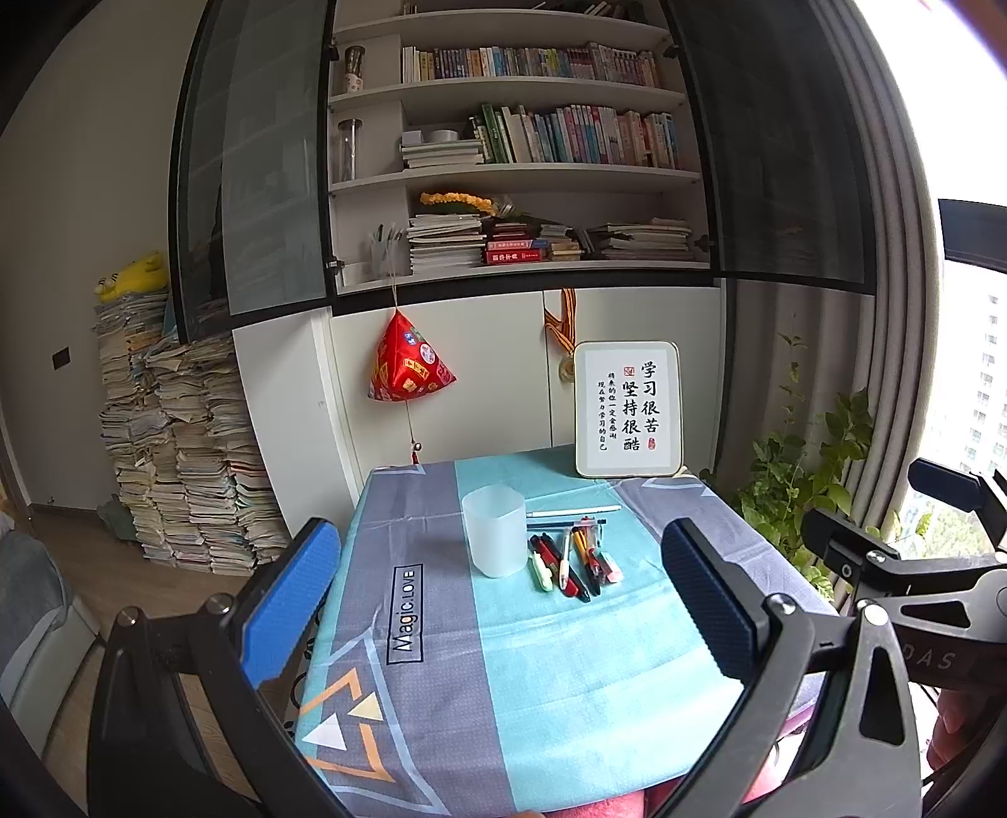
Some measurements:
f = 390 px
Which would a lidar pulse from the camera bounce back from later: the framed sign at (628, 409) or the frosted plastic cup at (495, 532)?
the framed sign
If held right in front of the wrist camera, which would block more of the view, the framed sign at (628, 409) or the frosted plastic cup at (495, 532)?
the framed sign
